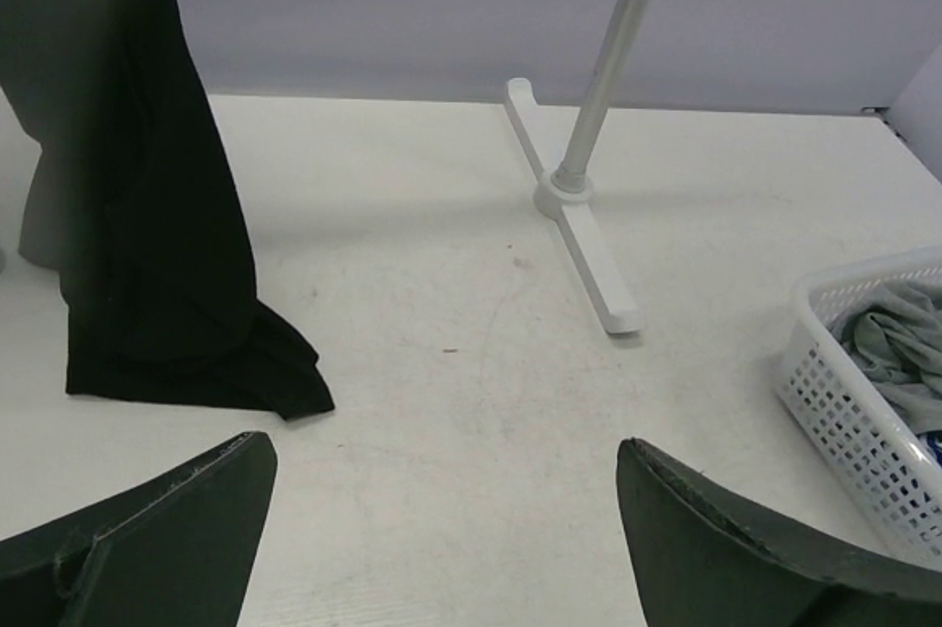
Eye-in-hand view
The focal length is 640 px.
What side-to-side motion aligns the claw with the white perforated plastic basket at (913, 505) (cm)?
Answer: 31.5 centimetres to the right.
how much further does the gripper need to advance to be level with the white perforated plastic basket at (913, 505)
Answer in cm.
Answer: About 13.1 centimetres.
